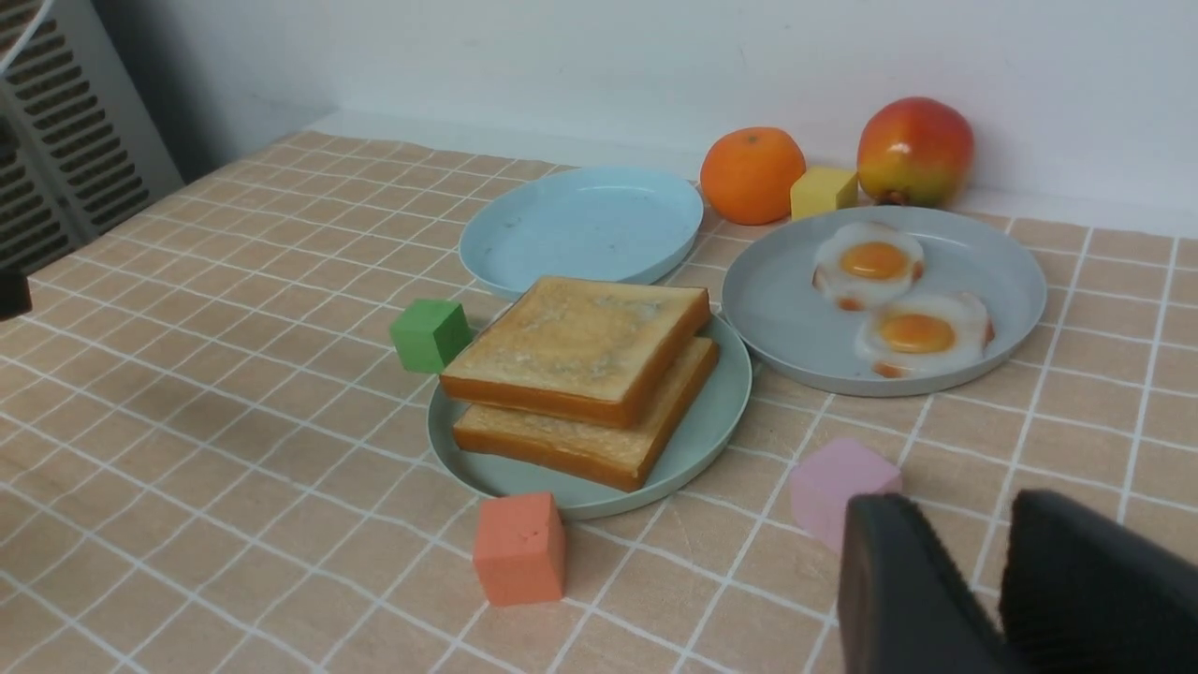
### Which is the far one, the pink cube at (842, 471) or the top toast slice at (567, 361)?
The top toast slice.

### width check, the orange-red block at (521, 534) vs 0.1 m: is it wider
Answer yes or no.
No.

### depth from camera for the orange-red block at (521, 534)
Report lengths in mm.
Roughly 381 mm.

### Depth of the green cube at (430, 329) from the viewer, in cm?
Roughly 52.8 cm.

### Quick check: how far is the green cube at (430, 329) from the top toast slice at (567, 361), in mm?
Roughly 117 mm.

